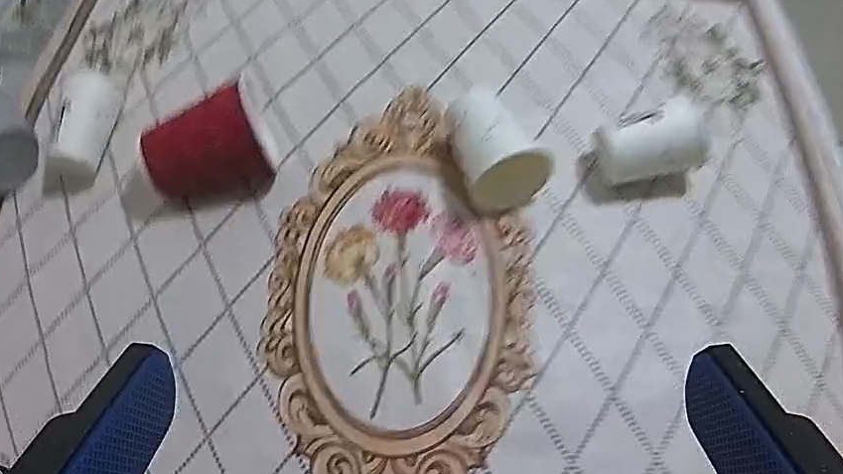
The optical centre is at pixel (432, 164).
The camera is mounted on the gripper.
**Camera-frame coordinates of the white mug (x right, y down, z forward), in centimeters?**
(18.5, -2.6, 50.0)

